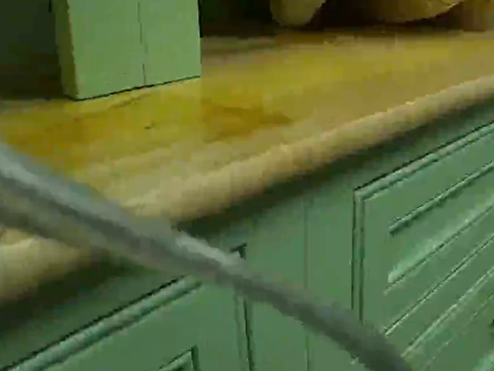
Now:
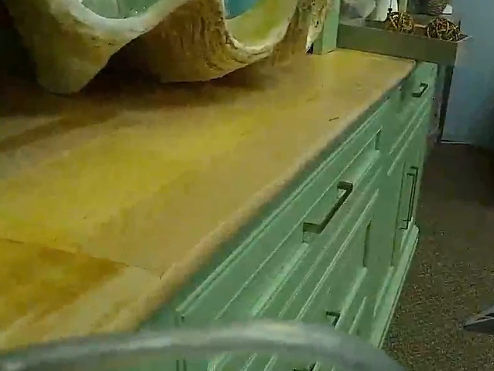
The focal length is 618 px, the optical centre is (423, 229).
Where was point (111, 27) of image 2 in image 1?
out of view
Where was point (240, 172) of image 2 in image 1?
[438, 76]
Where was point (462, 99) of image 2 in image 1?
out of view
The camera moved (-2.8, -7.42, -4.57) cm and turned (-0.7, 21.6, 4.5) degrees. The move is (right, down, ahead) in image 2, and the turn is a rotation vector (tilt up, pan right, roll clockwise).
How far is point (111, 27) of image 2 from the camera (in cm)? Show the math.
Same point in image 1: out of view, so can't triangulate
Depth: about 54.3 cm
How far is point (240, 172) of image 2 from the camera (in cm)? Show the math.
Same point in image 1: (438, 76)
Lens distortion: small
With the camera's turn undone = (438, 76) rotated by (0.7, -21.6, -4.5) degrees = (182, 66)
Parallax in y = 66 - 172 = -106 px
Pixels from centre = 66 - 229 = -163 px
Depth = (focal length * move down - pixels from centre * move ahead) / parallax = (618 * (-7.42) - (-163) * (-4.57)) / (-106) = (-4585.56 - 744.91) / (-106) = -5330.47 / (-106) = 50.3 cm
